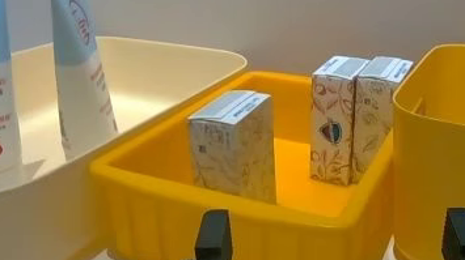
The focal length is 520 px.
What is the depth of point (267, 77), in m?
0.521
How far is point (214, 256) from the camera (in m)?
0.156
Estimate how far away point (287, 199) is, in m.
0.436
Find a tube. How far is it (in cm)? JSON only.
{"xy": [85, 109], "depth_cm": 42.2}
